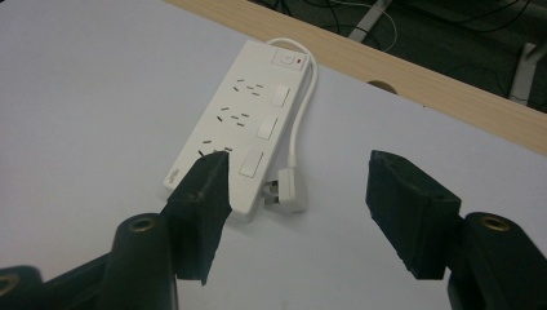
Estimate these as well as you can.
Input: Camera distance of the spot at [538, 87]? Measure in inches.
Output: Estimated at 47.3 in.
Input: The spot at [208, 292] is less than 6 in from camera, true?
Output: no
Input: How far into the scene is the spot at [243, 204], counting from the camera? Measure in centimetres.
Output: Maybe 24.6 cm.
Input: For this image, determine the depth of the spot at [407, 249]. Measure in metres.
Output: 0.076 m, roughly.
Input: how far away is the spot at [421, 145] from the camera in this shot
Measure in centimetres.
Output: Its depth is about 31.0 cm.
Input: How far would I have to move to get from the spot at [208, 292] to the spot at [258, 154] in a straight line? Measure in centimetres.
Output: 12.8 cm or so.
